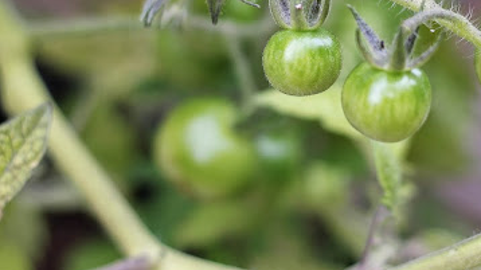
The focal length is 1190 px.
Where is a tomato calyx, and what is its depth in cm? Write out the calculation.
Location: (391, 51)
Opposite edges: (356, 35), (427, 59)
Size in pixels = √((427 - 356)² + (59 - 35)²) = 75 px
Physical size ≈ 1.0 cm
Depth = focal length · physical size / size in pixels = 1190 · 1.0 / 75 = 15.9 cm
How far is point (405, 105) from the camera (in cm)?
16.5
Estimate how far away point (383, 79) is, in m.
0.166
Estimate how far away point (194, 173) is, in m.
0.281
